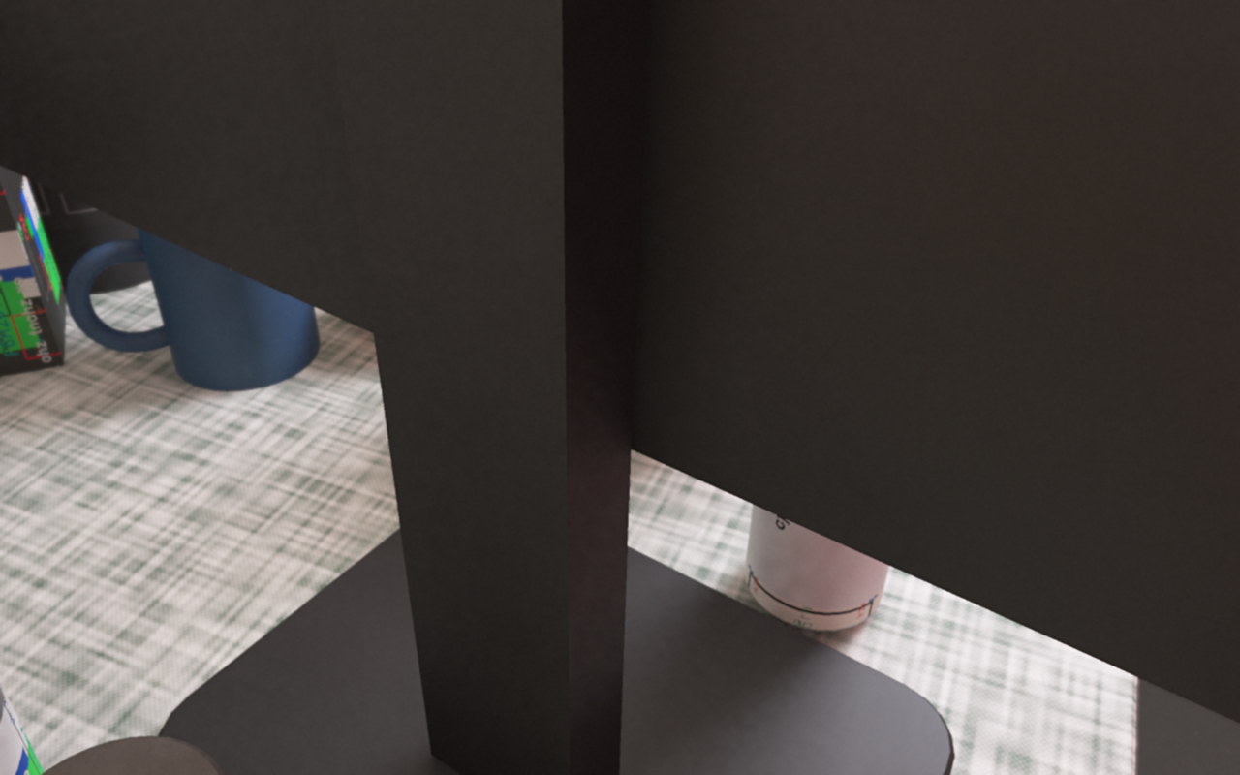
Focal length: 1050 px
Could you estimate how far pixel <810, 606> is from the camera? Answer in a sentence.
It's 0.378 m away.
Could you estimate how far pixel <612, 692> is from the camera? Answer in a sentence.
It's 0.292 m away.
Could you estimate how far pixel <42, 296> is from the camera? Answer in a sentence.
It's 0.498 m away.
